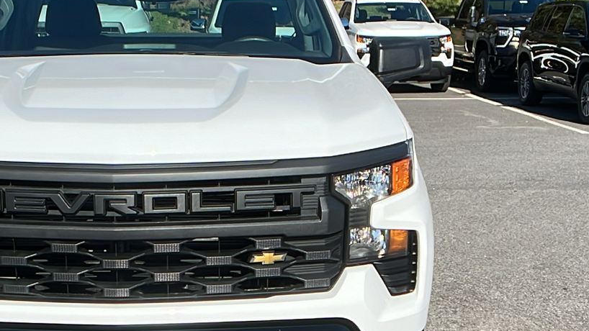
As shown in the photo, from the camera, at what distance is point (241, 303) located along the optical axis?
2.93 m

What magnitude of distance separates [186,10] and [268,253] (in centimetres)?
242

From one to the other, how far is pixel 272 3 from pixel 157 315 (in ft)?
7.47

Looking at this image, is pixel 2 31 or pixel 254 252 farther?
pixel 2 31

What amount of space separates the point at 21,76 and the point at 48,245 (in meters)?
1.00

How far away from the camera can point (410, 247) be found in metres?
3.12

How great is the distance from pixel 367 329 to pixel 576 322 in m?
2.63

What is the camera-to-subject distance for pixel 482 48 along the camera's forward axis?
1819 centimetres

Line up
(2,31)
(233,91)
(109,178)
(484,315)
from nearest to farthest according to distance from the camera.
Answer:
(109,178)
(233,91)
(2,31)
(484,315)

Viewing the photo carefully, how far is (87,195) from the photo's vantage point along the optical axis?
2824mm

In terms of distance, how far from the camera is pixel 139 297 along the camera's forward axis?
2.90 metres

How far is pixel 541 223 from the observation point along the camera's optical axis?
7.59 m

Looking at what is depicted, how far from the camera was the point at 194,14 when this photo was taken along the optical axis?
5031mm

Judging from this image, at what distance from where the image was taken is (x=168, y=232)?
2.86 m

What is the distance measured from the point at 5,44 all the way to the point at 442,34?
45.7 feet

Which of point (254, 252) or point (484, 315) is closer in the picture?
point (254, 252)

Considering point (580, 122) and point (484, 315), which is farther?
point (580, 122)

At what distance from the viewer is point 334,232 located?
2986 mm

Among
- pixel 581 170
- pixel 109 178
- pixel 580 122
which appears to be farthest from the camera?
pixel 580 122

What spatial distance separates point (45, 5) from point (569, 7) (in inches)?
448

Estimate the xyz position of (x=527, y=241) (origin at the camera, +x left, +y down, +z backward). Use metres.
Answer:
(-1.59, 0.53, -7.04)

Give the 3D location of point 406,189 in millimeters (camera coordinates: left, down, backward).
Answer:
(-345, 76, -3147)

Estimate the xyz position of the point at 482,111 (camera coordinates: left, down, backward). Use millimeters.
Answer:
(-2774, -801, -15287)
